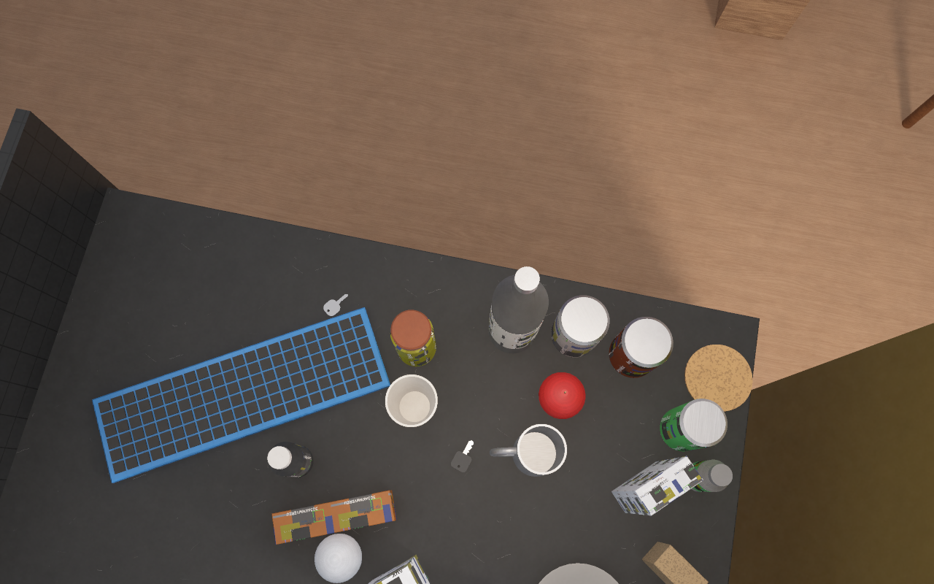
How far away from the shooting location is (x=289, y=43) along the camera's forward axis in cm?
221.5

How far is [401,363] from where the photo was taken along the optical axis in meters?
1.224

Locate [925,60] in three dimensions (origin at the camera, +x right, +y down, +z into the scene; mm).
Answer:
(1286, -650, 2210)

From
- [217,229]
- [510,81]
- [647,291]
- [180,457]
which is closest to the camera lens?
[180,457]

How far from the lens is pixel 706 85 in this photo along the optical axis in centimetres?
218.7

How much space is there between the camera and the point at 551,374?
118.2 cm

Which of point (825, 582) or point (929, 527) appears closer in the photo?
point (929, 527)

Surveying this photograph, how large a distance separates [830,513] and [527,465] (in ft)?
1.805

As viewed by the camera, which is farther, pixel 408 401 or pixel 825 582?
pixel 825 582

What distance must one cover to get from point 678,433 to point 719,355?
0.186m

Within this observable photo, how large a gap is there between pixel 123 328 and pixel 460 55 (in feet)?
4.314

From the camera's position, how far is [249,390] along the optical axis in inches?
47.07

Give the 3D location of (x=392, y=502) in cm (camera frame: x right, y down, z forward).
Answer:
(-10.9, 30.8, 115.4)

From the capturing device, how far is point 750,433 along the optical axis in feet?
5.868

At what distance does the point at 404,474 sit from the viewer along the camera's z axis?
118.2 centimetres

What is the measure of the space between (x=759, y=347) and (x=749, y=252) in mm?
252

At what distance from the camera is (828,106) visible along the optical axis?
2.173m
